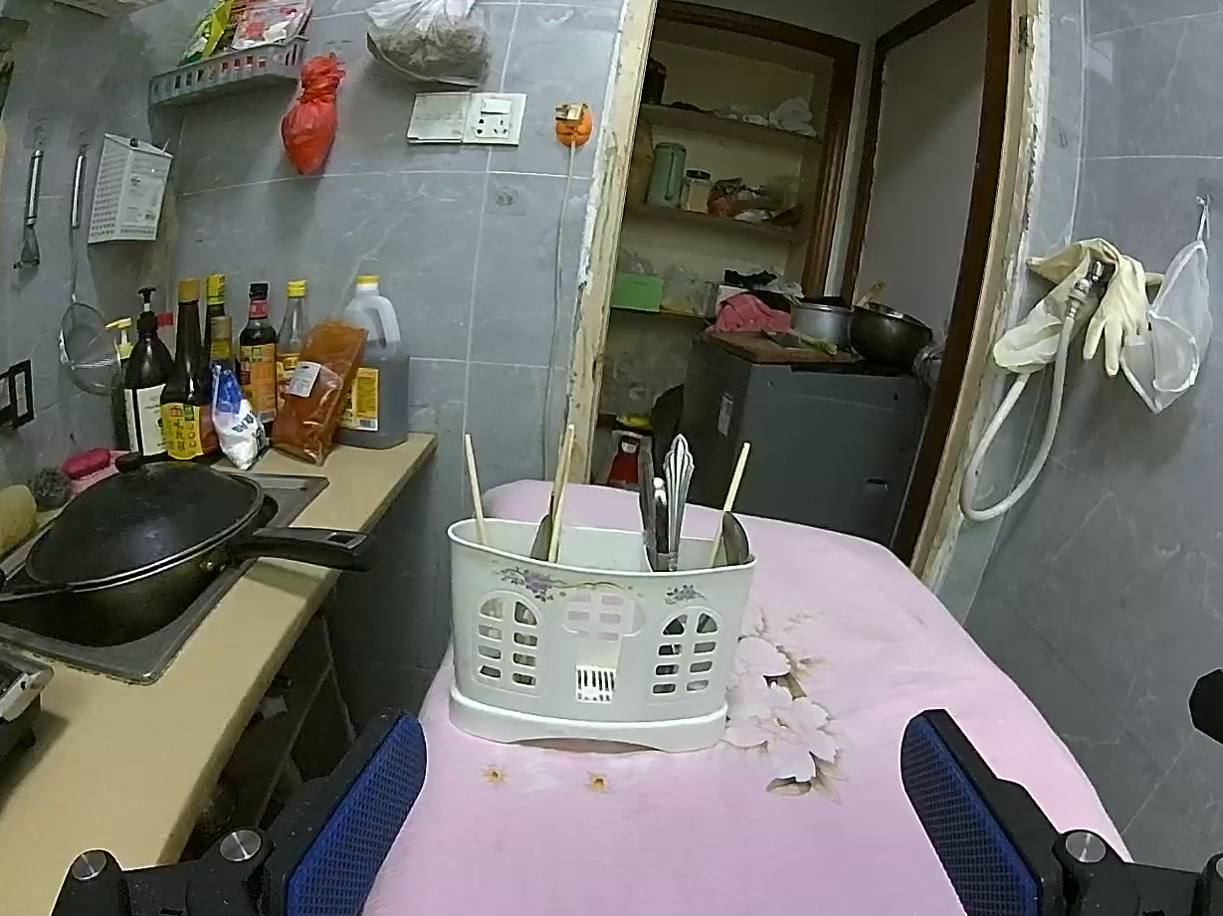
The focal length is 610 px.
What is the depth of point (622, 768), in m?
0.369
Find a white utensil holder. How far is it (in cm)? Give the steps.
Location: (584, 646)
Edge pixels: (453, 626), (734, 650)
Apparent size = sqrt((734 - 453)^2 + (650 - 626)^2) = 282 px
Actual size ≈ 17.6 cm
Depth = focal length * actual size / apparent size = 610 * 17.6 / 282 = 38.1 cm
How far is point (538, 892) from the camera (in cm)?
27.5
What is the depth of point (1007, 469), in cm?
104.2
